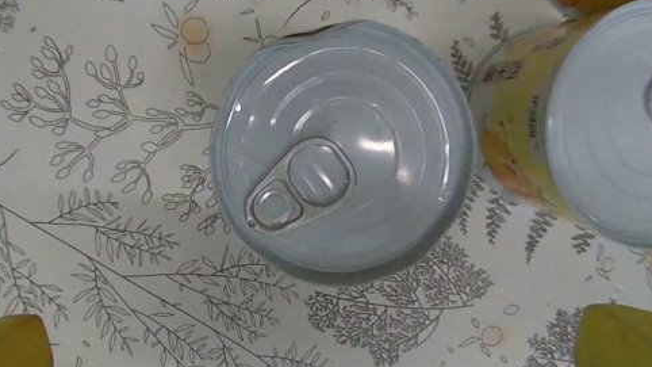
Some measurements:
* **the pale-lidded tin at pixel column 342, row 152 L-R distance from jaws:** Right by 9 millimeters.
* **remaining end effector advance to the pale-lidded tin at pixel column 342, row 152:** 62 millimeters.
